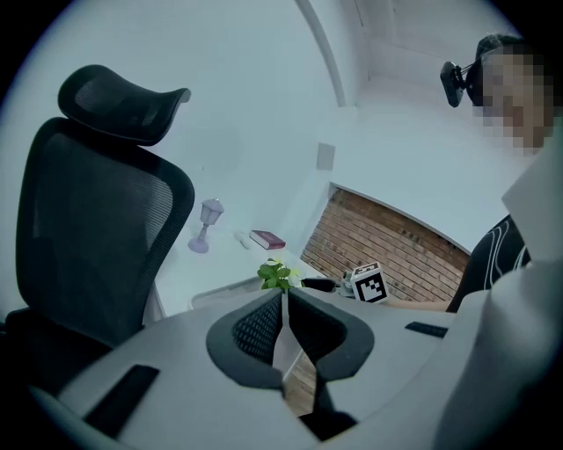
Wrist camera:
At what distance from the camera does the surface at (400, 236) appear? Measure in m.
0.888 m
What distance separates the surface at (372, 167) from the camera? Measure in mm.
956 mm
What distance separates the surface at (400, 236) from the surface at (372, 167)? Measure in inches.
24.9 in
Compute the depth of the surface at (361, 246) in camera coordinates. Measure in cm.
103.8 cm
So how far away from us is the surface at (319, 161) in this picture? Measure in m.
1.053 m
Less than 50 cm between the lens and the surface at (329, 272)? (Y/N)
N
